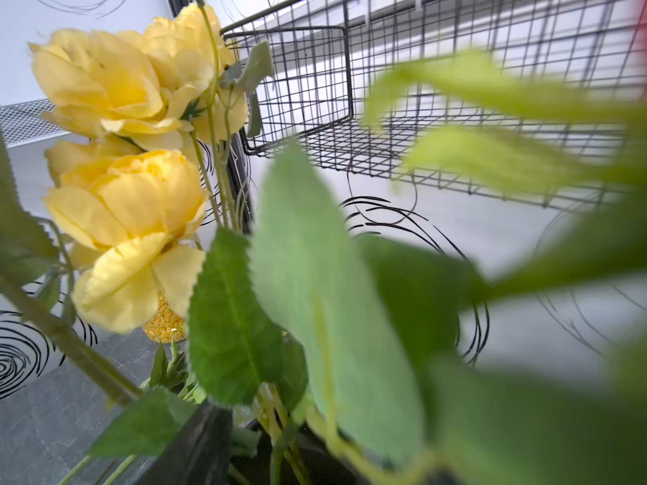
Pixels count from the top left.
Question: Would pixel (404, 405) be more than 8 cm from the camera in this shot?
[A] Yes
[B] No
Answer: B

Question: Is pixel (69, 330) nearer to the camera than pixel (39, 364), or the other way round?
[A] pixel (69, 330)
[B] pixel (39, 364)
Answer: A

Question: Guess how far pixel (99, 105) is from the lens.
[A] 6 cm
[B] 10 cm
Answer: B

